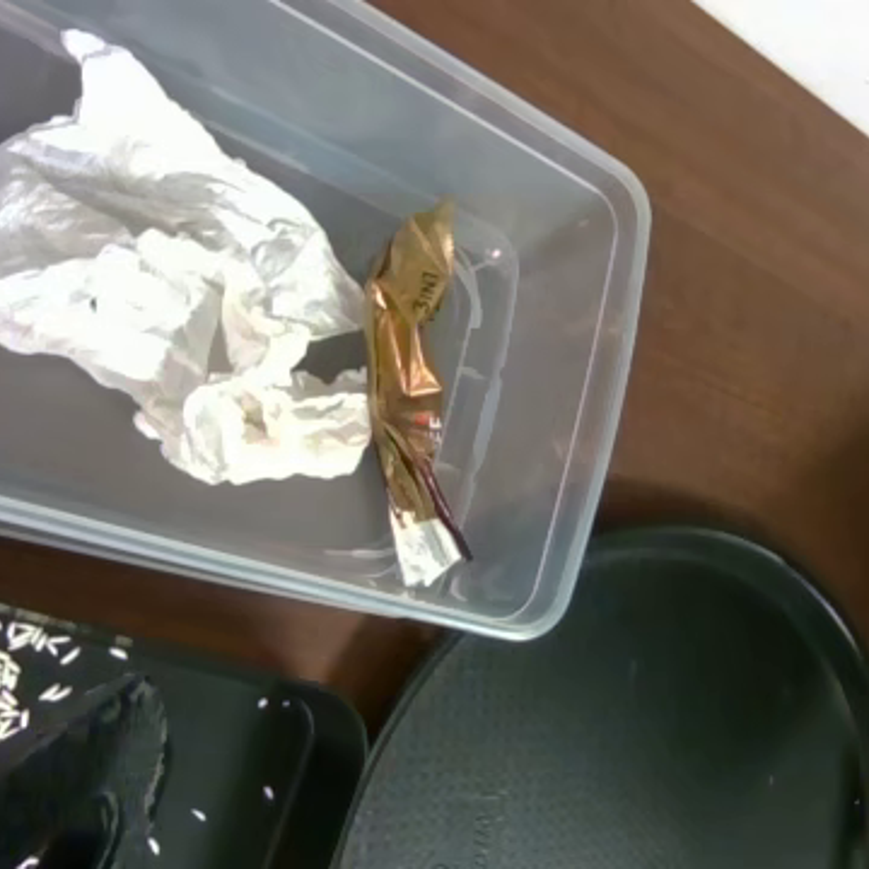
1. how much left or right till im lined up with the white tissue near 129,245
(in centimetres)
Roughly 14.3 centimetres to the left.
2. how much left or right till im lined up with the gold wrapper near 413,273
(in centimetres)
Roughly 5.8 centimetres to the left.
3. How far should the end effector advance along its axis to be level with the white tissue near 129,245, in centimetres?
19.4 centimetres along the approach axis.
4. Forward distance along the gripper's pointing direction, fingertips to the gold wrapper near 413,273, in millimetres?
I'd say 254 millimetres.
